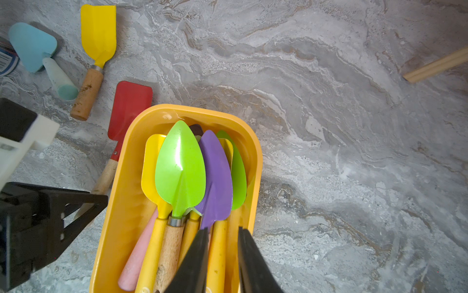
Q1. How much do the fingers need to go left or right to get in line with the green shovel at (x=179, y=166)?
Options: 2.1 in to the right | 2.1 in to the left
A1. 2.1 in to the left

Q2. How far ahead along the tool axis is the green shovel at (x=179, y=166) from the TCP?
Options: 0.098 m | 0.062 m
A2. 0.098 m

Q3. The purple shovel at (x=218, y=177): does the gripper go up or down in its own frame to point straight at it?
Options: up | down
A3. down

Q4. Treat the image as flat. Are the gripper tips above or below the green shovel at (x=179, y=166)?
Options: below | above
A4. below

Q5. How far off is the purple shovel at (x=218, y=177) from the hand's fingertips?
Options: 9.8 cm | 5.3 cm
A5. 9.8 cm

